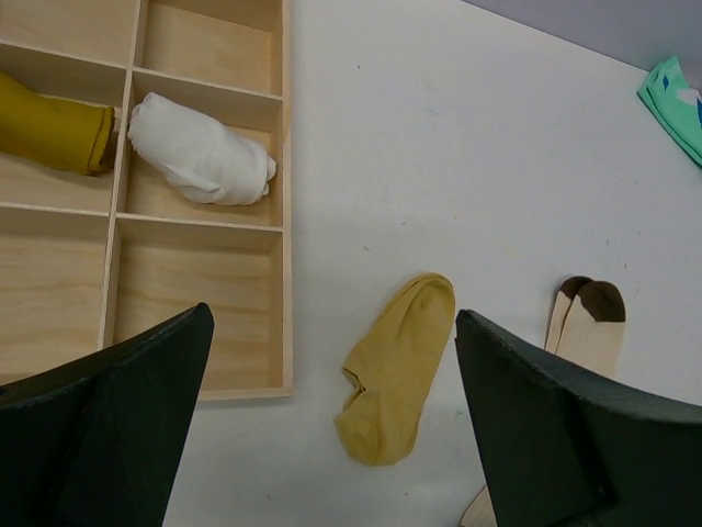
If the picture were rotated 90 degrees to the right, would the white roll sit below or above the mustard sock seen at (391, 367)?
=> above
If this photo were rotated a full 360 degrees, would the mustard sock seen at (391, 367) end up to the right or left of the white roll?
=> right
